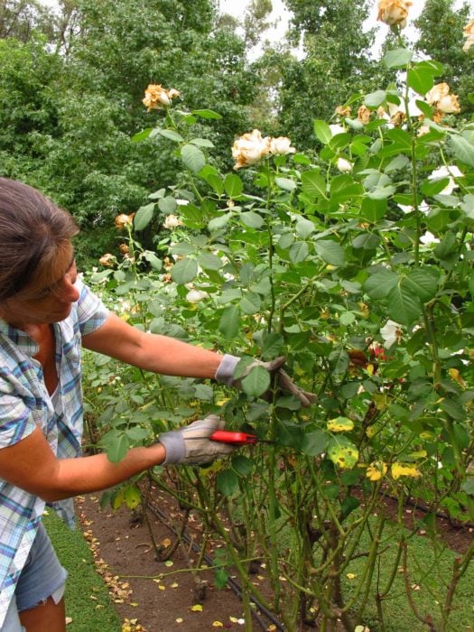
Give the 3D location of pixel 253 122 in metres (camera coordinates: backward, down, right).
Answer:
(-15.27, -4.79, 0.40)

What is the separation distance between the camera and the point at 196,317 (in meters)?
2.44

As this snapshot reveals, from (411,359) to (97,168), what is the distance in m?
13.7

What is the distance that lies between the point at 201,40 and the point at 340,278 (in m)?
14.8

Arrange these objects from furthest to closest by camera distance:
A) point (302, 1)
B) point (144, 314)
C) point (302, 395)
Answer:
1. point (302, 1)
2. point (144, 314)
3. point (302, 395)

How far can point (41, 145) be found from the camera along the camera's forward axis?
14.7 m

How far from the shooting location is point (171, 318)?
2.40m

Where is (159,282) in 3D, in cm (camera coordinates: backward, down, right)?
(-298, -16, -38)

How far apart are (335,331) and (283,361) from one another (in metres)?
0.26

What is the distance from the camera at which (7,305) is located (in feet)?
4.34

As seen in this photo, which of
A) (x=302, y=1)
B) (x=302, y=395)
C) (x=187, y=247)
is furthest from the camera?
(x=302, y=1)

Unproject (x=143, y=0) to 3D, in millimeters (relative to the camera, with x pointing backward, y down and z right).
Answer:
(-14828, -7588, -2258)

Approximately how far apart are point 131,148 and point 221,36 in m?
3.82

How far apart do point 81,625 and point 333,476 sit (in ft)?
5.78

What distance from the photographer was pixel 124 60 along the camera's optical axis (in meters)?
14.4

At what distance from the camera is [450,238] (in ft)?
3.95

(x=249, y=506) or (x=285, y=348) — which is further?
(x=249, y=506)

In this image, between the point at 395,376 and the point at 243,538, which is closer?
the point at 395,376

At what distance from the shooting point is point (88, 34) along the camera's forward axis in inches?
616

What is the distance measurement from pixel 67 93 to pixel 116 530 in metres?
14.0

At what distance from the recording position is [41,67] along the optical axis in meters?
16.6

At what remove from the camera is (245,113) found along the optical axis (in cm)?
1396

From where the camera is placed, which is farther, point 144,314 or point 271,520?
point 144,314
